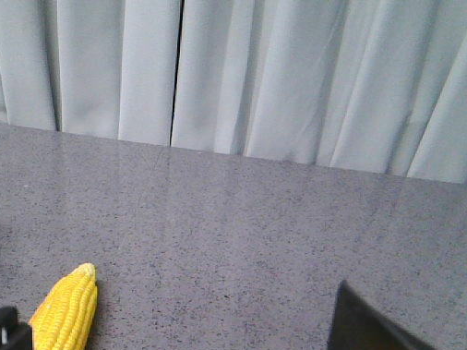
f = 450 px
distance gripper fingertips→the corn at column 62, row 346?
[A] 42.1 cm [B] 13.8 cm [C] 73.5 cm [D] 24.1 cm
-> D
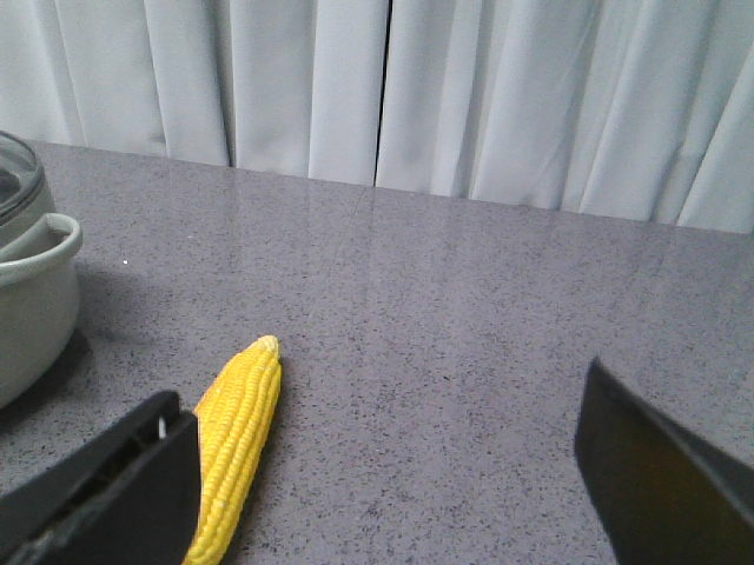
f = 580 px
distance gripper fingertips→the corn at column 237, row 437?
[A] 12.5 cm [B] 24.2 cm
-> B
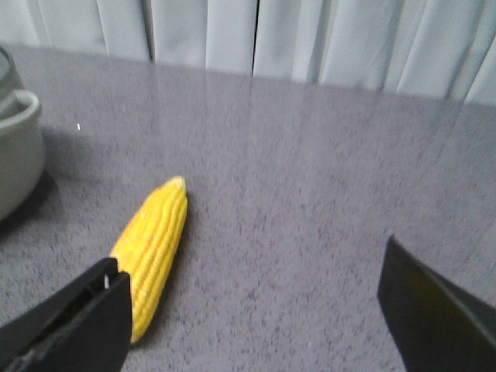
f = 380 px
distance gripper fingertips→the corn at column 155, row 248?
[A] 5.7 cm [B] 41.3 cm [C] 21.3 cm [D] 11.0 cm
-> C
